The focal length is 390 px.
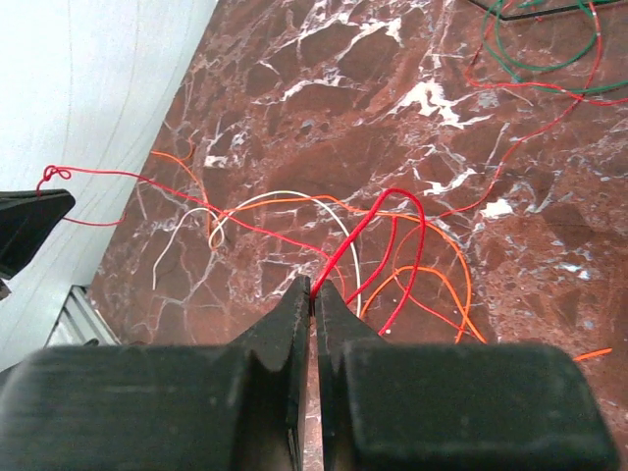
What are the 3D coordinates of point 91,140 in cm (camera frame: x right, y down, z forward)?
(-37.5, -16.3, 63.5)

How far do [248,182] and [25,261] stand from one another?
232mm

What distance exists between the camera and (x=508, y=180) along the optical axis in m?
0.277

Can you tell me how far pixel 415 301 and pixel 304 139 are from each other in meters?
0.220

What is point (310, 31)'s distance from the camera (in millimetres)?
469

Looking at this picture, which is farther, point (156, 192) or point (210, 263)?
point (156, 192)

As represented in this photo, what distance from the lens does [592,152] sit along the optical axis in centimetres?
24.9

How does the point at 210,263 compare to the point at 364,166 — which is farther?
the point at 210,263

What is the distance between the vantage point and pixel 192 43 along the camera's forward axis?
66.4 centimetres

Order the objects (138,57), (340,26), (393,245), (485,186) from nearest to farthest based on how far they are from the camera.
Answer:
(485,186) → (393,245) → (340,26) → (138,57)

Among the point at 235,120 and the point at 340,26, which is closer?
the point at 340,26

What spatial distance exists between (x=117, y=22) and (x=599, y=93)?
66.7 cm

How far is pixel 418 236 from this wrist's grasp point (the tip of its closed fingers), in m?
0.181

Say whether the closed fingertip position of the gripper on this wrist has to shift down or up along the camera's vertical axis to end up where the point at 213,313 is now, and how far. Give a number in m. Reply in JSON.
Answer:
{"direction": "down", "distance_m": 0.067}

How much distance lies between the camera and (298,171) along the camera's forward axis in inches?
16.23

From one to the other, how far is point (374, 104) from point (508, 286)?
0.699 feet

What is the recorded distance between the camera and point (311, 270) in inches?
14.34

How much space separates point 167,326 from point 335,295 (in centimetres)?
42.1

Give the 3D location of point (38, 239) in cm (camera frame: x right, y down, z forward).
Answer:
(-24.3, 0.1, 33.3)

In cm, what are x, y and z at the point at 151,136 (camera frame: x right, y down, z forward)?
(-28.6, -17.6, 66.4)

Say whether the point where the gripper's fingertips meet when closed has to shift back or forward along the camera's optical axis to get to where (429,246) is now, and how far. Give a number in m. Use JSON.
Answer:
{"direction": "forward", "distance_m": 0.151}

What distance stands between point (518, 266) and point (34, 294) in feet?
2.408

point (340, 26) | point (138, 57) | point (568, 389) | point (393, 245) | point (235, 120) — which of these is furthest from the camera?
point (138, 57)

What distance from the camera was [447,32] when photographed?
1.132 ft

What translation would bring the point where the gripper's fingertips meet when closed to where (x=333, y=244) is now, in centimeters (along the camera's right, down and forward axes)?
(2.1, -1.2, 20.8)

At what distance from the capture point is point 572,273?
0.237 metres

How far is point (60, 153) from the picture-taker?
0.610 meters
